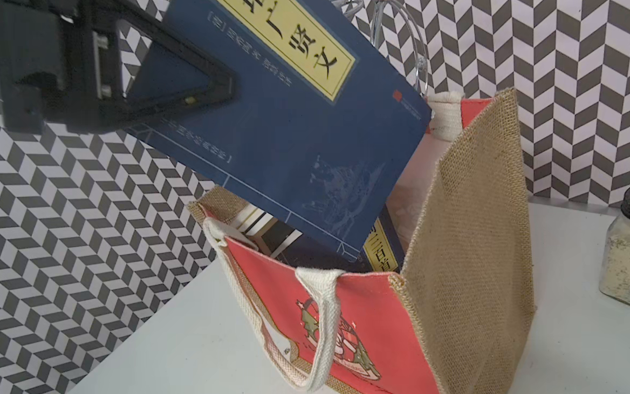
Could you estimate how far the tilted navy book at pixel (292, 104) is from the camera (centimetres)? Answer in JSON.
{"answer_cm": 25.8}
Need depth of the surface at (331, 204) from the camera. (in centimetres) Answer in JSON.
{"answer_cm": 28.2}
Compute the norm of the vector from the tilted navy book at pixel (292, 104) to the surface at (433, 243). (in centimetres) Answer in JSON.
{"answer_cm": 12.8}
